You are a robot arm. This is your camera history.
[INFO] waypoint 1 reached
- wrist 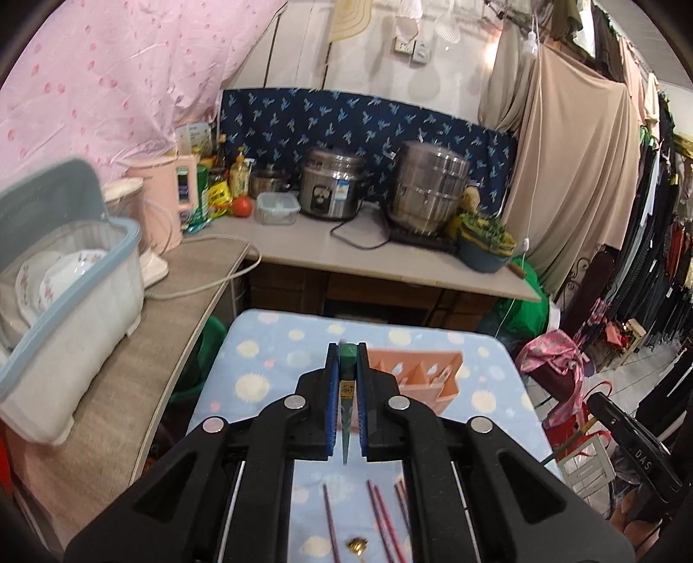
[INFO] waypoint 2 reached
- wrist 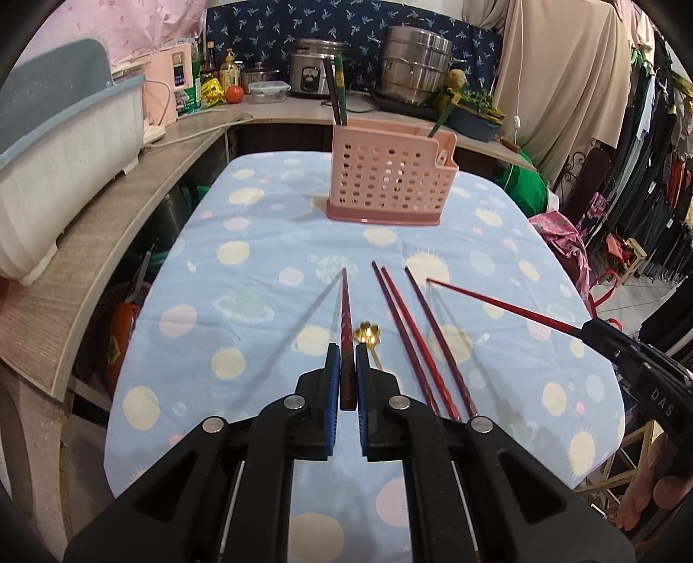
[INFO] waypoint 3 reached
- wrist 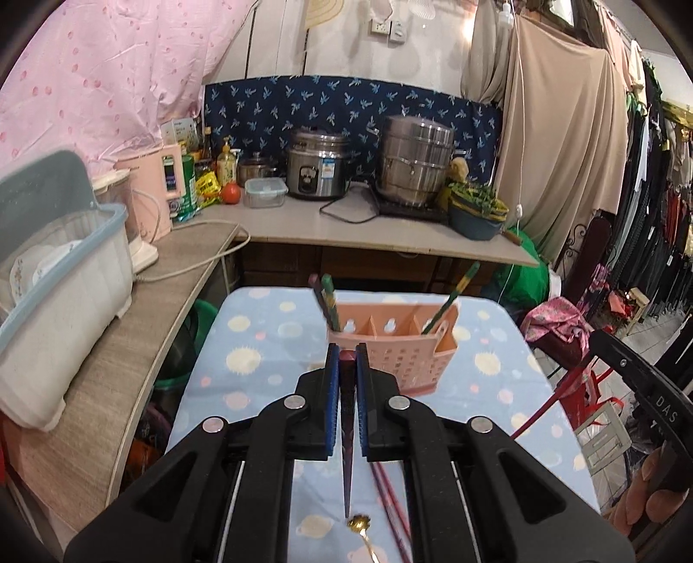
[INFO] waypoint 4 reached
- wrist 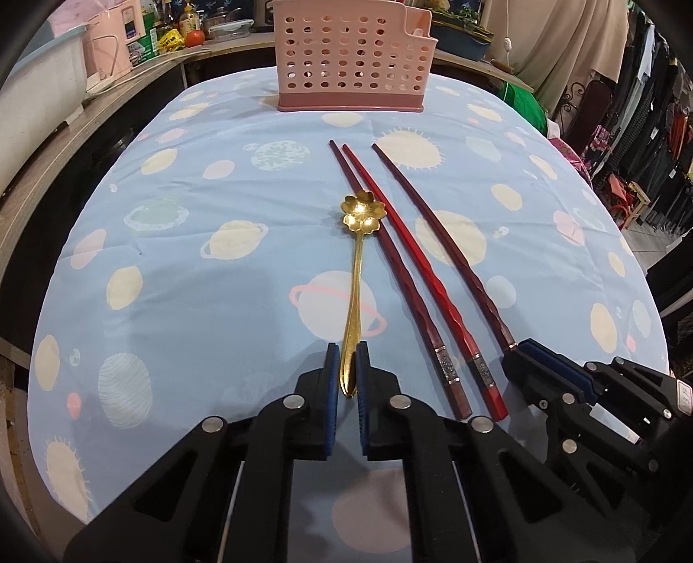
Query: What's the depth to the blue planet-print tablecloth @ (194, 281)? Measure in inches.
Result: About 5.7 in
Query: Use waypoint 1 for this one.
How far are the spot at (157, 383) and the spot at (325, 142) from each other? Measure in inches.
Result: About 44.3 in
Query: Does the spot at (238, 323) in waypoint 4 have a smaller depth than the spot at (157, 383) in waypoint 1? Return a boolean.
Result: True
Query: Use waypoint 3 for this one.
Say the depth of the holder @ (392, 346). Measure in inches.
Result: About 12.4 in
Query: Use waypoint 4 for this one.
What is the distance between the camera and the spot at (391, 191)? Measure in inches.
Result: About 7.6 in
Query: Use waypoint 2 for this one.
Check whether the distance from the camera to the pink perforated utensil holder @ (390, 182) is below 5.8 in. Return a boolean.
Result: False
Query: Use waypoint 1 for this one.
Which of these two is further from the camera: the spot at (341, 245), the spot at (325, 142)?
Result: The spot at (325, 142)
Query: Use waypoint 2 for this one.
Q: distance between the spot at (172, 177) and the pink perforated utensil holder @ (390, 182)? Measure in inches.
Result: About 13.5 in
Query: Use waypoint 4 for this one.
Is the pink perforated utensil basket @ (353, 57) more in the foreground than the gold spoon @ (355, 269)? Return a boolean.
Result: False
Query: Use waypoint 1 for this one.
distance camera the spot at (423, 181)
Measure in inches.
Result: About 33.1 in
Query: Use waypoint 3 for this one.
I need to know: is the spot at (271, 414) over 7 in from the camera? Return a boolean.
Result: False
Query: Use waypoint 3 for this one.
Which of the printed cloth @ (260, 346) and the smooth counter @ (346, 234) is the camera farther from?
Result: The smooth counter
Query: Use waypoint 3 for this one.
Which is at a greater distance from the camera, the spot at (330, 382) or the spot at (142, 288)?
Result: The spot at (142, 288)
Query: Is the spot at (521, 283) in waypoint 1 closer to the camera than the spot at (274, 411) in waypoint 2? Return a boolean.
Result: False
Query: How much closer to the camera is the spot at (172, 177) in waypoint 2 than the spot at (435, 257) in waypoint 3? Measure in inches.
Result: 23.5 in
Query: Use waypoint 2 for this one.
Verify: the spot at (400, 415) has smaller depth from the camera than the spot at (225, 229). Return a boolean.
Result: True
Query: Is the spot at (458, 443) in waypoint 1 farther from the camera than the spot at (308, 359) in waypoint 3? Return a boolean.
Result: False
